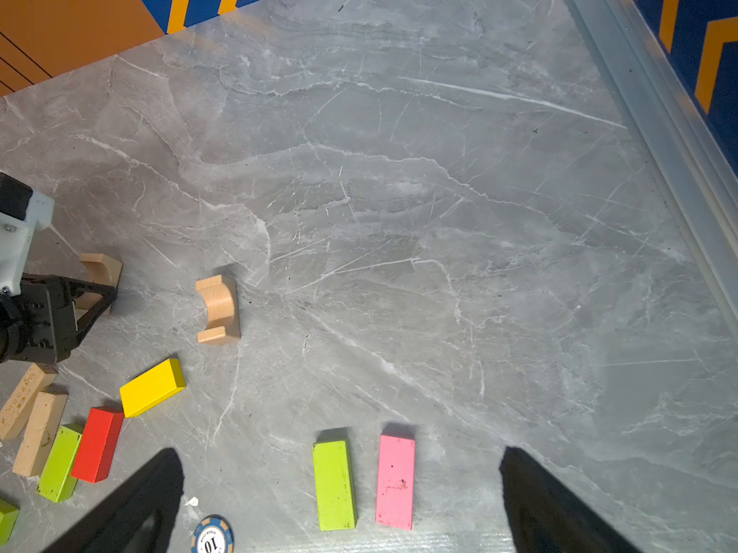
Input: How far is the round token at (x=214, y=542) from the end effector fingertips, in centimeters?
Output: Something like 27.5 cm.
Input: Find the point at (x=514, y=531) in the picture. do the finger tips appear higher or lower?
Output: In the picture, the finger tips appear higher than the point at (x=514, y=531).
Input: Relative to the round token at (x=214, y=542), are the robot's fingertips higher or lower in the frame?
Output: The robot's fingertips are higher in the frame.
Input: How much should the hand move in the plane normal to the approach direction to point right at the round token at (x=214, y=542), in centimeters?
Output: Move the gripper 10.8 cm left and 23.4 cm down.
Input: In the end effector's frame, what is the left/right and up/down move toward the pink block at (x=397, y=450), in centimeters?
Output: To center the pink block at (x=397, y=450) on the tool axis, the gripper moves 4.8 cm right and 14.6 cm down.
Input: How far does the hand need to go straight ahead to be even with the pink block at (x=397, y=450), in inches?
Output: Close to 4.5 in.
